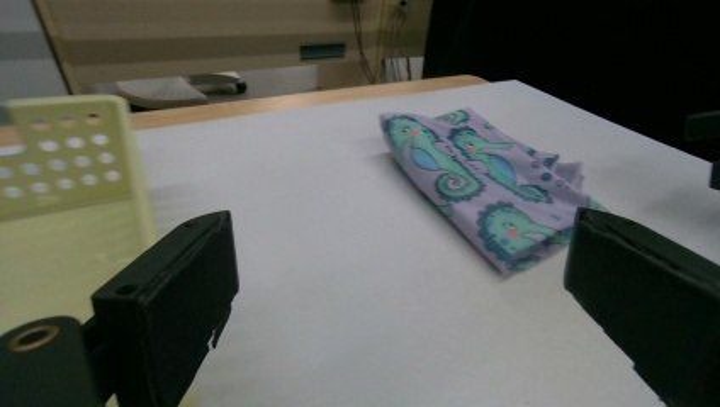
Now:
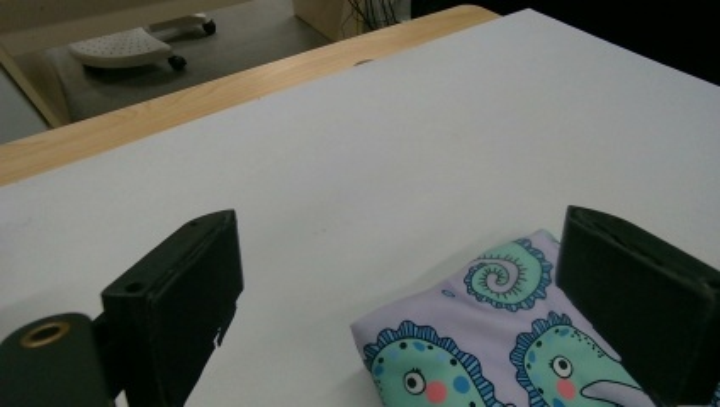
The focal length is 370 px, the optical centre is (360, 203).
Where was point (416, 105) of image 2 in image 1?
hidden
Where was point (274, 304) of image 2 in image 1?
[325, 198]
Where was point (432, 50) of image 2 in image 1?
[436, 90]
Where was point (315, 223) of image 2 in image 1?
[352, 165]
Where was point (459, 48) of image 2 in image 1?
[456, 91]
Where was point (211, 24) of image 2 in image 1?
[243, 85]
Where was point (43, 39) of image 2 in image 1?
[109, 74]
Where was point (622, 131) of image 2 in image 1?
[568, 144]
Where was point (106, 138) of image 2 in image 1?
[196, 115]
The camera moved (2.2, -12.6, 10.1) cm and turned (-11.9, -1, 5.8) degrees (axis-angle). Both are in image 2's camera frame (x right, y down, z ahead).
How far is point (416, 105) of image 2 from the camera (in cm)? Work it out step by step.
In image 1: hidden, so can't triangulate
Estimated depth ≈ 34.6 cm
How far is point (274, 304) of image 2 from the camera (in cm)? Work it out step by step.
In image 1: (325, 198)
Lens distortion: small
With the camera's turn undone = (325, 198) rotated by (11.9, 1, -5.8) degrees = (326, 123)
Shift in y = 123 - 304 = -181 px
Pixels from centre = 123 - 203 = -80 px
Depth = (focal length × move down - pixels from centre × move ahead) / shift = (370 × (-12.6) - (-80) × 10.1) / (-181) = (-4662 - (-808)) / (-181) = -3854 / (-181) = 21.3 cm
